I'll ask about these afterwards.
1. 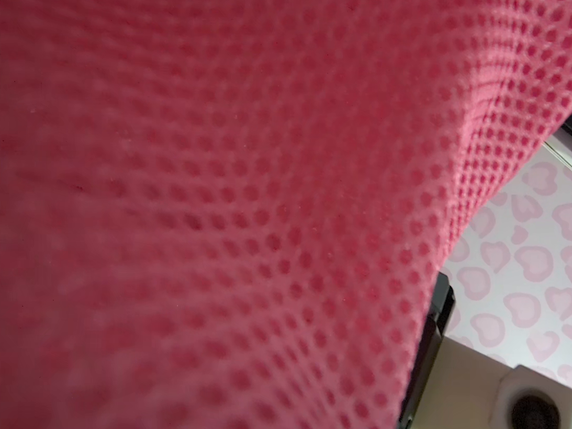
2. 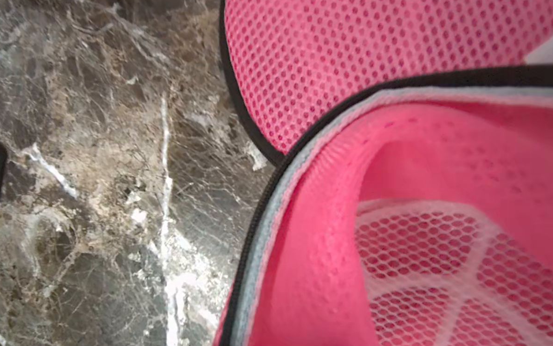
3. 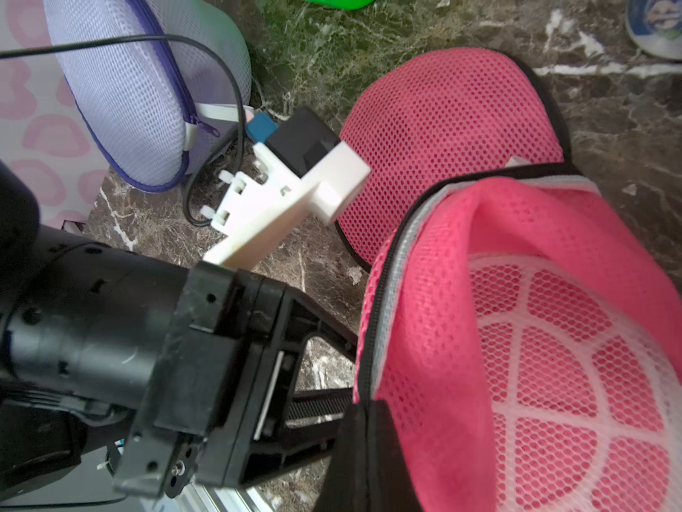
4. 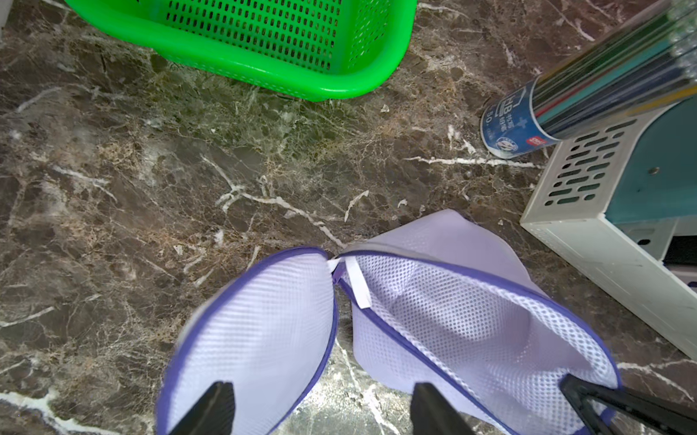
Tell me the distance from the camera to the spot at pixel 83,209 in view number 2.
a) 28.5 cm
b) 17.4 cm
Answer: b
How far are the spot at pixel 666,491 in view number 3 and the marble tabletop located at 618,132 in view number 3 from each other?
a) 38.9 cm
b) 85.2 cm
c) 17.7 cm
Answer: c
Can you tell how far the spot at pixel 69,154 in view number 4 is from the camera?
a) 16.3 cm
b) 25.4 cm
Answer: b
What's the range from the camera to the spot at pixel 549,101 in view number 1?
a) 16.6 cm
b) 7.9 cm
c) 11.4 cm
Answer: b
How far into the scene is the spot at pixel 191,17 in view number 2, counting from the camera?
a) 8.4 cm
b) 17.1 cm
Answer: b
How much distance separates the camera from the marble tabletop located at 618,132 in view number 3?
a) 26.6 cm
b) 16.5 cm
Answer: b
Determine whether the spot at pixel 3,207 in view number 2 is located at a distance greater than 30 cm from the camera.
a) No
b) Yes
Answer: a
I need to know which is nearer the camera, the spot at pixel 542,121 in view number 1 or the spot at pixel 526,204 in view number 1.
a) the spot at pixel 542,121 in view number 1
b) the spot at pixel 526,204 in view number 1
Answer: a
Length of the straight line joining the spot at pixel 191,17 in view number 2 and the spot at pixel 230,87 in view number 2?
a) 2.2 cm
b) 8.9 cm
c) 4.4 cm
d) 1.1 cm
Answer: c
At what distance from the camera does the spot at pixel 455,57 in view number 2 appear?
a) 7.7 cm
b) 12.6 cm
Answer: b
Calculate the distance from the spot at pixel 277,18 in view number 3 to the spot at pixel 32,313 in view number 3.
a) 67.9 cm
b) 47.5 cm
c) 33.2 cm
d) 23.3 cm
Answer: c
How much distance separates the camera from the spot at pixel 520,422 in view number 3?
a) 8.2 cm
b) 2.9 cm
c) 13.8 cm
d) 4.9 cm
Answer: c
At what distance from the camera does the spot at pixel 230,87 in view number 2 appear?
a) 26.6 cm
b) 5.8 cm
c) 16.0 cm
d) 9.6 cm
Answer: c
